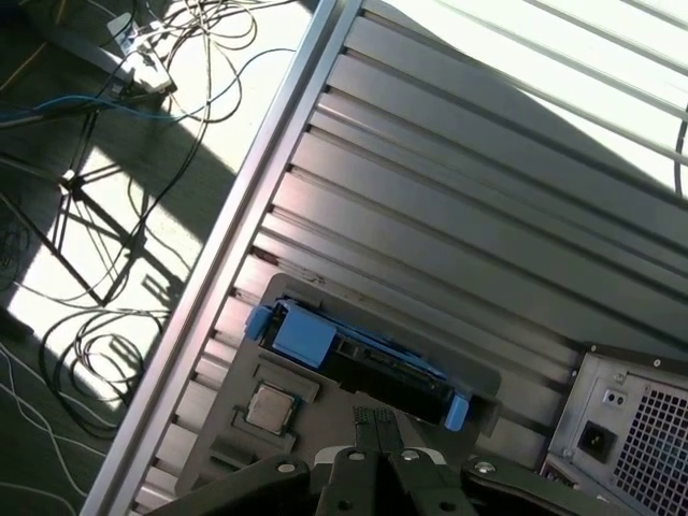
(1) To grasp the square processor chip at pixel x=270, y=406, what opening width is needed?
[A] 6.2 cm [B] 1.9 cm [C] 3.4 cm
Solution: [C] 3.4 cm
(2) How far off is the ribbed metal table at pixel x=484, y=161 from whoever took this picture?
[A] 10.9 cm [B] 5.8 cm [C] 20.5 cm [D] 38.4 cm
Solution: [D] 38.4 cm
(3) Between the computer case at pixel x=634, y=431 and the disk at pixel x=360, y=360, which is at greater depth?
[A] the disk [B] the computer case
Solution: [B] the computer case
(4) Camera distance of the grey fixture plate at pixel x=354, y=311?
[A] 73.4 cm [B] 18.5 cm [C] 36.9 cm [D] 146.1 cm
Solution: [C] 36.9 cm
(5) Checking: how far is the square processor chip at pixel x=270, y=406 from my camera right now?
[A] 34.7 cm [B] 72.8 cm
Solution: [A] 34.7 cm
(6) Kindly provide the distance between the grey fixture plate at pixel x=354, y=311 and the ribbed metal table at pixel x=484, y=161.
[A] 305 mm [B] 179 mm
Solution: [B] 179 mm
